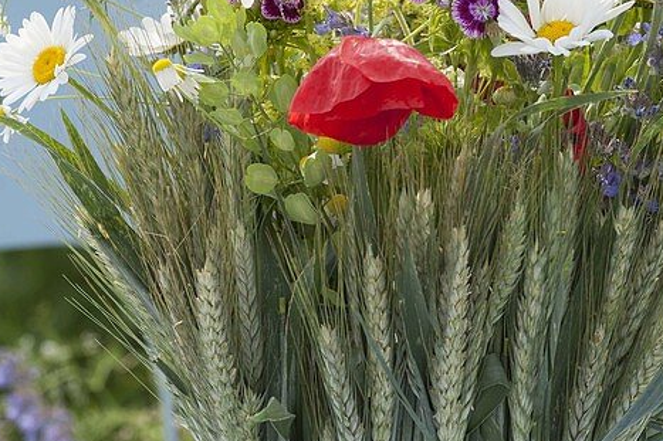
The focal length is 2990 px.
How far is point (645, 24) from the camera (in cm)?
114.7
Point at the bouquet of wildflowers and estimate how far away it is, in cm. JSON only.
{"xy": [428, 231], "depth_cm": 111.6}
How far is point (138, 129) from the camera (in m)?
1.17
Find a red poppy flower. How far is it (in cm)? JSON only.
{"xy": [371, 91], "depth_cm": 107.6}
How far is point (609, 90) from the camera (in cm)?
115.4
